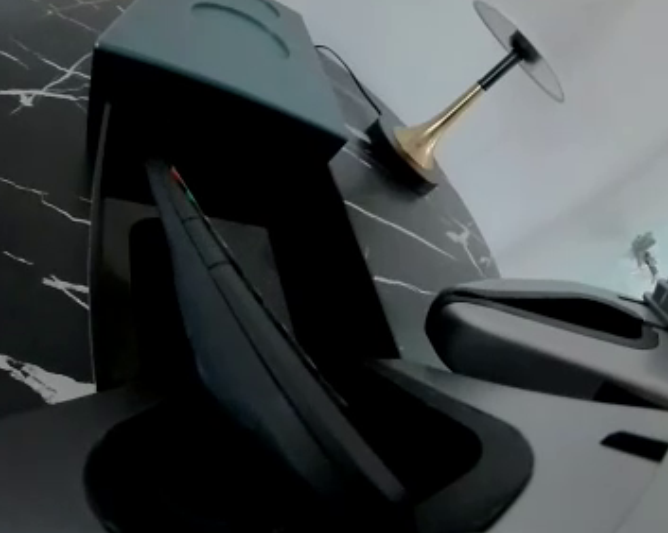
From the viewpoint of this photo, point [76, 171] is 12 centimeters away.
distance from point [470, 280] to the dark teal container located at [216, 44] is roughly 37 centimeters
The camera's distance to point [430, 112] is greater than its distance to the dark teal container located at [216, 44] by 38 centimeters.
